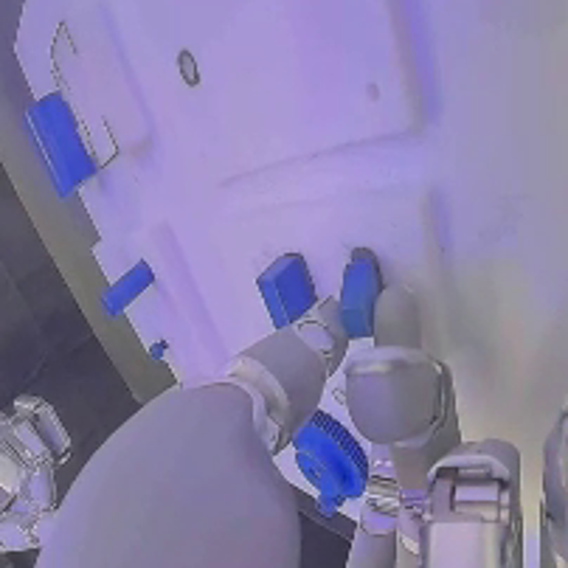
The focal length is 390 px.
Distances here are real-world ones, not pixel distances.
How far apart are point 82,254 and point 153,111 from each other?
0.331 m

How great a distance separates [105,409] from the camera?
122.9cm

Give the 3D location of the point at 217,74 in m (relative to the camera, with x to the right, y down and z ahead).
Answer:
(-0.025, -0.064, 0.141)

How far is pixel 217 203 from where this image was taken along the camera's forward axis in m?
0.191

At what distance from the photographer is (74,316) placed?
1.125 meters

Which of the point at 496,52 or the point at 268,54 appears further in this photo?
the point at 268,54

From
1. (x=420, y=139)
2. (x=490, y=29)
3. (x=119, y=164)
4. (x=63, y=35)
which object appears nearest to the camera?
(x=490, y=29)

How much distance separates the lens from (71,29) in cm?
17.5

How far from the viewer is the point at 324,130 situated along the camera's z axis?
120 millimetres

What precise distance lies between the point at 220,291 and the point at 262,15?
14.2 cm

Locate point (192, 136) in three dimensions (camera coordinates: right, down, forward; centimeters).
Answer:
(-4.1, -5.4, 17.1)

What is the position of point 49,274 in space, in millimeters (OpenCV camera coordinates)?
(-700, -58, 1047)

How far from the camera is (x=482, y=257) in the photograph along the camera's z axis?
0.347 ft

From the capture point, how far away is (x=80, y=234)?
0.428 metres

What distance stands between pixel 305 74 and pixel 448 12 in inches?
1.79

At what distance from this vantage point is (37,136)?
9.89 inches

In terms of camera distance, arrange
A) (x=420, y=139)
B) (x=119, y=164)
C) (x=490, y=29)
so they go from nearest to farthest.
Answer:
1. (x=490, y=29)
2. (x=420, y=139)
3. (x=119, y=164)

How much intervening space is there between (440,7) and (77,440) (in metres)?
1.354

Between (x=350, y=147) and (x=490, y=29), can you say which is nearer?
(x=490, y=29)

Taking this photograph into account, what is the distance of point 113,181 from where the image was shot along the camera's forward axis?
0.889ft

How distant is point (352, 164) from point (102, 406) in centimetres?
132.6

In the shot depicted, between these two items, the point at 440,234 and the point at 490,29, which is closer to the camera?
the point at 490,29

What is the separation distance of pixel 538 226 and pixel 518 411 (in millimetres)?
60
